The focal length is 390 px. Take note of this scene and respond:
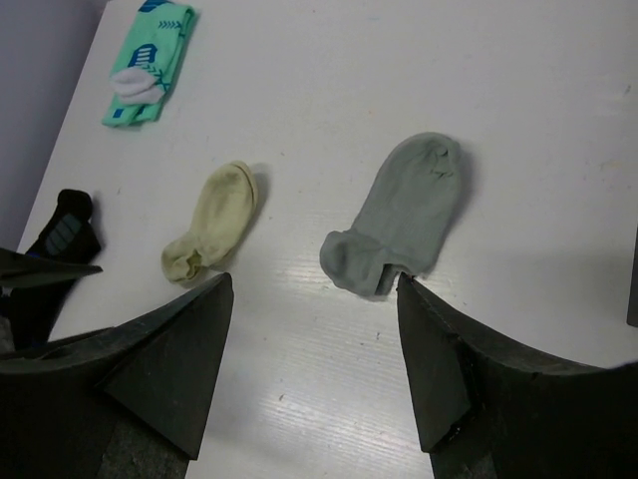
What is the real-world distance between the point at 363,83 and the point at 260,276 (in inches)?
9.11

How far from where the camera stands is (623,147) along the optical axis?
0.291 m

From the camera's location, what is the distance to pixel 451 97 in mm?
366

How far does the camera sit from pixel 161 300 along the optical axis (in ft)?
1.514

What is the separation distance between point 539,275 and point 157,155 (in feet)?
1.606

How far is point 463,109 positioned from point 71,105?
0.686 m

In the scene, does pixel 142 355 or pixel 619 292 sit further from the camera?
pixel 619 292

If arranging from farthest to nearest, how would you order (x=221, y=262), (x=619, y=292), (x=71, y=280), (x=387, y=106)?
(x=71, y=280) > (x=221, y=262) > (x=387, y=106) > (x=619, y=292)

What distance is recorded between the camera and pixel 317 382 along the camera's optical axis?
0.348m

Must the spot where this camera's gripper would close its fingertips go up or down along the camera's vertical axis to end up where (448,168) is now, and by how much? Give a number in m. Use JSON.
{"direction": "up", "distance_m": 0.077}

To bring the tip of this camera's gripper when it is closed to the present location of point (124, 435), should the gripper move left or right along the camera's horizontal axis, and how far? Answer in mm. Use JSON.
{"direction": "left", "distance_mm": 33}

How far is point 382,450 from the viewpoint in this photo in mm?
308

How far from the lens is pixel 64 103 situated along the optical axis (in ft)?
2.405

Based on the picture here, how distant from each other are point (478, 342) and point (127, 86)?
0.618 metres

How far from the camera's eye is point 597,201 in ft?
0.947

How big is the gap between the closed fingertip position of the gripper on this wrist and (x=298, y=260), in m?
0.243

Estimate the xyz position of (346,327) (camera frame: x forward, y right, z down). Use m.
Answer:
(0.349, 0.017, 0.080)

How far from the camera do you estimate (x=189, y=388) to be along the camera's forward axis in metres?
0.105

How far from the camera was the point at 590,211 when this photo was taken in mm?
289

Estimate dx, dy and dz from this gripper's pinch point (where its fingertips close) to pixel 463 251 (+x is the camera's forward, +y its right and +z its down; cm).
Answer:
(17.3, 11.7, -0.7)

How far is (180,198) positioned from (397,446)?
374 mm

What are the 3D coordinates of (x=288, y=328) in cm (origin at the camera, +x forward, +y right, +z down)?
(37.5, -3.7, 8.7)

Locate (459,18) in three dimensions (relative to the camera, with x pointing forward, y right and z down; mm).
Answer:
(386, 131, -218)

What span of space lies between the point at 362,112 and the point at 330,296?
0.193 m

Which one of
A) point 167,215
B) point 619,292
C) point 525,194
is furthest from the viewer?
point 167,215

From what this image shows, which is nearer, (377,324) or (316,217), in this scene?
(377,324)
